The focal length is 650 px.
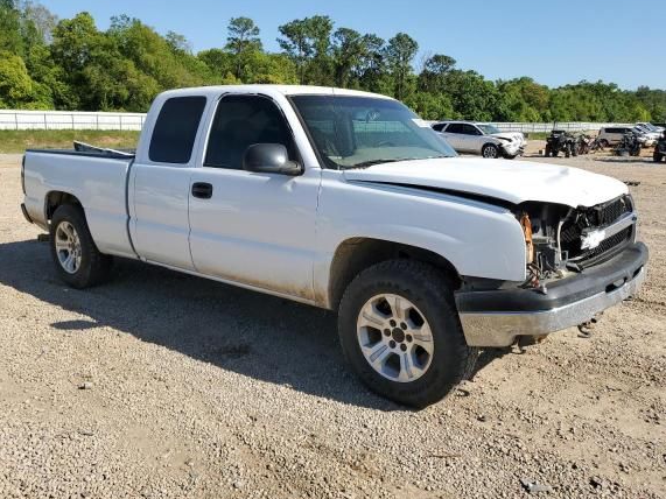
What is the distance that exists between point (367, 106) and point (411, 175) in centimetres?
134

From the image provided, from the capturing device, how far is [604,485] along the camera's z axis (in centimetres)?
308

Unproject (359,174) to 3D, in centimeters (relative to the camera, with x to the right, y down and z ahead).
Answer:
(17, -47, 402)

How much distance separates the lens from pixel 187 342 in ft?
16.1

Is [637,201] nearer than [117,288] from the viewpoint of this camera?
No

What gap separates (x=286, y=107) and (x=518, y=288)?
2.05 meters

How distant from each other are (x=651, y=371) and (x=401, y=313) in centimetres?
190

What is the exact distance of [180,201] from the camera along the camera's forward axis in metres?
4.98

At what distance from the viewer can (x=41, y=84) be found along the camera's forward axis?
55.7 m

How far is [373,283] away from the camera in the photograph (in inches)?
152

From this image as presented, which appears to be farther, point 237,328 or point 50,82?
point 50,82

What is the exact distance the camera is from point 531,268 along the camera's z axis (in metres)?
3.46

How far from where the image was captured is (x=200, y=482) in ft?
10.2

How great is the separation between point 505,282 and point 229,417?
174 cm

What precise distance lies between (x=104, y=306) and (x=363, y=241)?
2.85 m

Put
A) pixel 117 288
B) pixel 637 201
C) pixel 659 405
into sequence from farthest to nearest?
1. pixel 637 201
2. pixel 117 288
3. pixel 659 405

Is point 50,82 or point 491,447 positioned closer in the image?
point 491,447

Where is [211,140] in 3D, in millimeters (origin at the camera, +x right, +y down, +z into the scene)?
(-924, -831, 4906)

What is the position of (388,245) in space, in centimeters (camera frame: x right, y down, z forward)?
(35, -3, 404)

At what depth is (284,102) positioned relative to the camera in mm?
4501

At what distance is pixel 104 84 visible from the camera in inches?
2224

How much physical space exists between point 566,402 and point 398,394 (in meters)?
1.04

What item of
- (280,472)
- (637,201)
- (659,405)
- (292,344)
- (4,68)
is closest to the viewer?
(280,472)
